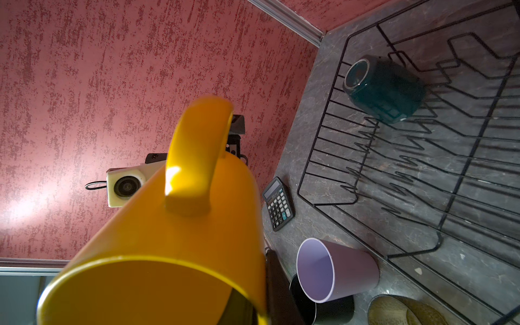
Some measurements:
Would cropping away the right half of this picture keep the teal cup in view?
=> no
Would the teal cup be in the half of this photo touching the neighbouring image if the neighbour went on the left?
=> no
